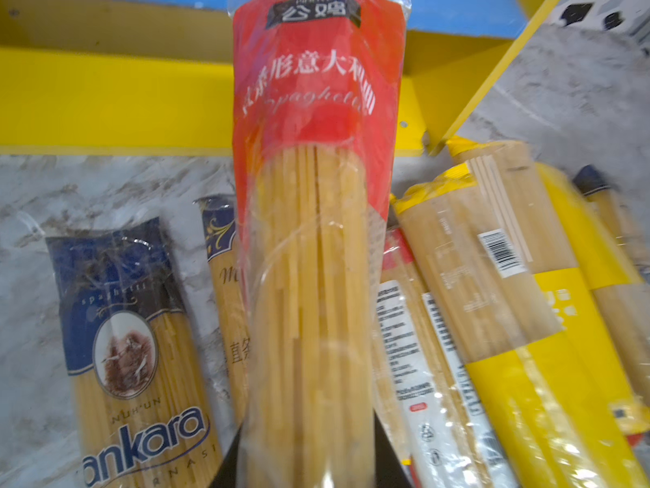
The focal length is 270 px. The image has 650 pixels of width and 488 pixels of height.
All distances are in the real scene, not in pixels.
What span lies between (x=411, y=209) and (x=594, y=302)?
183 millimetres

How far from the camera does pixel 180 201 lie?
26.5cm

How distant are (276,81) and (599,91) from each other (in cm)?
64.7

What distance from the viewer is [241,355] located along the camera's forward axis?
0.663ft

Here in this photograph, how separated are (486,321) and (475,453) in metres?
0.092

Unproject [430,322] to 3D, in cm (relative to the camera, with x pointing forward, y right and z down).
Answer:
(23.5, 8.9, 6.3)

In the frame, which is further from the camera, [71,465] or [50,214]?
[50,214]

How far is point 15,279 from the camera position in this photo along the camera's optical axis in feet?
0.700

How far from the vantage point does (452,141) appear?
30.3 centimetres

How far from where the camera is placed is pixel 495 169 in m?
0.284

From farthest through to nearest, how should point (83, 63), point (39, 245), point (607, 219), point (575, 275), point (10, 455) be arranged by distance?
1. point (607, 219)
2. point (83, 63)
3. point (575, 275)
4. point (39, 245)
5. point (10, 455)

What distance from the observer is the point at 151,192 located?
26.2cm

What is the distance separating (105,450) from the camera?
6.43 inches

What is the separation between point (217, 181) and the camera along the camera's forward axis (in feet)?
0.920

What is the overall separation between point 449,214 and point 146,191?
11.19 inches

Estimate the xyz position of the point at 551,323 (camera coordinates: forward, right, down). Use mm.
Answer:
(212, 171, 56)
